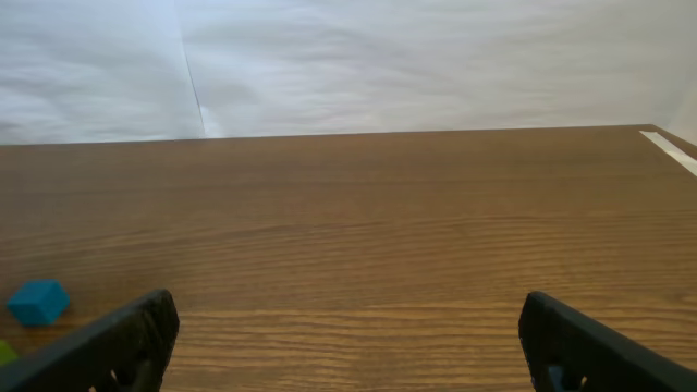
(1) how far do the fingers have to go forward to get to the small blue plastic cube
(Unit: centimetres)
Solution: 14.2 centimeters
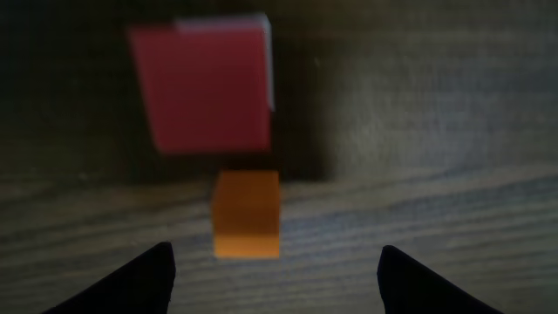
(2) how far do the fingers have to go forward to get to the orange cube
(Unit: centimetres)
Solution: 1.9 centimeters
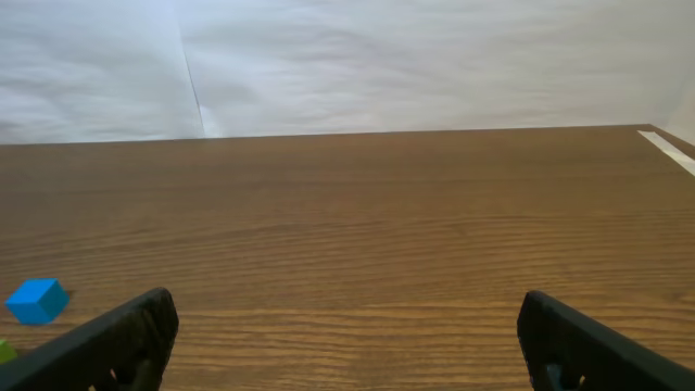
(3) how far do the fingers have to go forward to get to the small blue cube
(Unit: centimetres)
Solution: 14.2 centimeters
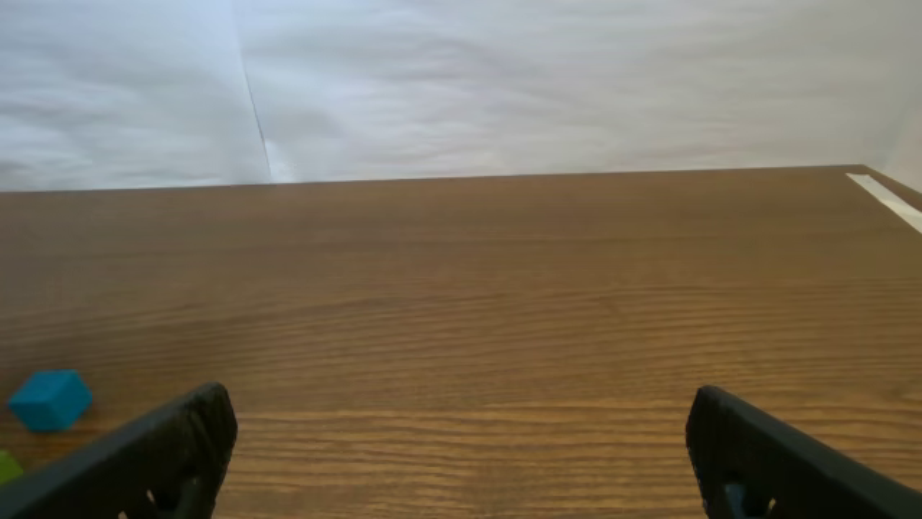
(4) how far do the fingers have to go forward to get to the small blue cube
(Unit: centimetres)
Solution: 14.2 centimeters
